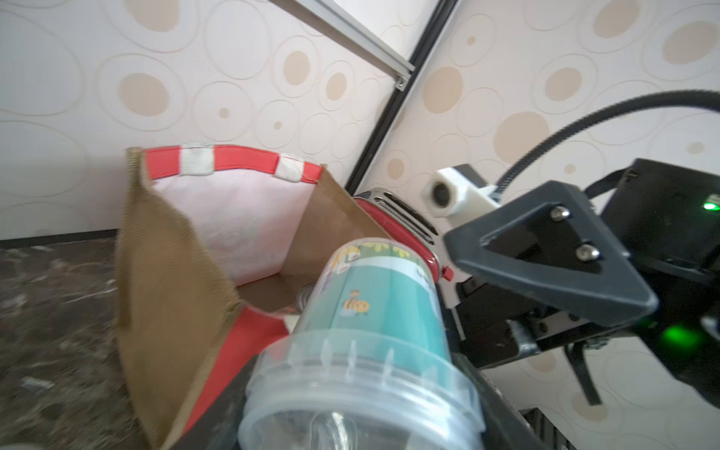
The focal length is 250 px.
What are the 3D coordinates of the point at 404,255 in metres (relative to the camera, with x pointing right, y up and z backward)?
(0.021, -0.013, -0.110)

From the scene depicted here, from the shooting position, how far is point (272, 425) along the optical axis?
0.204 ft

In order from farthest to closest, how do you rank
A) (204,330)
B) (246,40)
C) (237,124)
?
1. (237,124)
2. (246,40)
3. (204,330)

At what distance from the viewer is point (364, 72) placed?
1.966ft

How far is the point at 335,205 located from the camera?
0.38 m

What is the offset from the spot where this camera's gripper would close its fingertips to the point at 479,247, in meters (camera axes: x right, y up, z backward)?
(0.053, 0.041, -0.014)

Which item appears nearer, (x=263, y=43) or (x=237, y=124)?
(x=263, y=43)

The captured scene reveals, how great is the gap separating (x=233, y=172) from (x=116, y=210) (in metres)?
0.28

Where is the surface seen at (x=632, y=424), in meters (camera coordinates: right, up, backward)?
(0.550, -0.373, -0.499)

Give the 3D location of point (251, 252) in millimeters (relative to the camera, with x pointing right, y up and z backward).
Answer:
(-176, -44, -421)

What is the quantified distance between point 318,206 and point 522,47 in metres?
0.55

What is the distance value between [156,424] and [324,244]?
26.8 centimetres

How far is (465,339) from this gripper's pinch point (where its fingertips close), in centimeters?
13.4

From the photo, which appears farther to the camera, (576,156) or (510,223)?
(576,156)

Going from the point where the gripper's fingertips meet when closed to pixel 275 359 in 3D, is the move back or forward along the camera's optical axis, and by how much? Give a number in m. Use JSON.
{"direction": "back", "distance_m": 0.030}

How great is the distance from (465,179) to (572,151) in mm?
473

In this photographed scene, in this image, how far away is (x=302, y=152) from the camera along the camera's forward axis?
63.0 cm

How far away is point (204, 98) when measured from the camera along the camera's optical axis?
1.368ft

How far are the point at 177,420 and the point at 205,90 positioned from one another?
42.3 cm

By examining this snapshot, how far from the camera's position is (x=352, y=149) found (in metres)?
0.75

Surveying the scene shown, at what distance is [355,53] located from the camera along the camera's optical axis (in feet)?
1.80

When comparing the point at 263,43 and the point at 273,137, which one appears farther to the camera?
the point at 273,137

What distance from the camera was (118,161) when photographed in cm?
39.2

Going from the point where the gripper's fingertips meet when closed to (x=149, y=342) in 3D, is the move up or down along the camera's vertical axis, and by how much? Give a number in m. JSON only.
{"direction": "down", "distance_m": 0.050}

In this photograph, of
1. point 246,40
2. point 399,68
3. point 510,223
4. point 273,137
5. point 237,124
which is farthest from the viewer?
point 399,68

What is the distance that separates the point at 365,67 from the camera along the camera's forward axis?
59.1 centimetres

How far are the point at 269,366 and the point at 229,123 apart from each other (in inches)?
19.83
